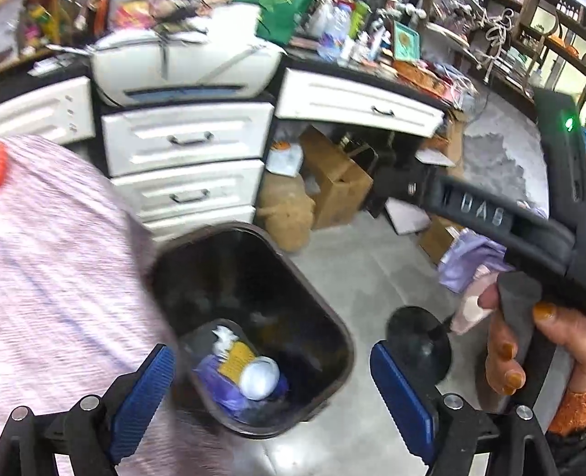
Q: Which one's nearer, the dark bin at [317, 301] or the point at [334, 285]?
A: dark bin at [317, 301]
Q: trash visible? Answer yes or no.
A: Yes
